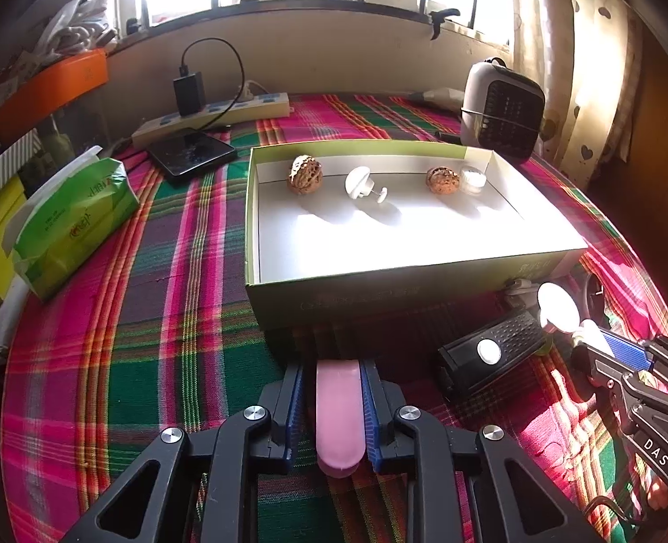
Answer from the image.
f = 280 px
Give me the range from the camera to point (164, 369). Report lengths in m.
The depth is 0.118 m.
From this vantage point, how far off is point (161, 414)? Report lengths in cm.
It's roughly 10.2 cm from the lens.
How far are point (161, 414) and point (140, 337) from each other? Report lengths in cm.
About 5.0 cm apart.
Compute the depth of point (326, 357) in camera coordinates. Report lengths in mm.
It's roughly 128 mm from the lens.
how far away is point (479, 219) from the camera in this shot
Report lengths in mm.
Depth: 208 mm.
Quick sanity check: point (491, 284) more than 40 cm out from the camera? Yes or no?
No.
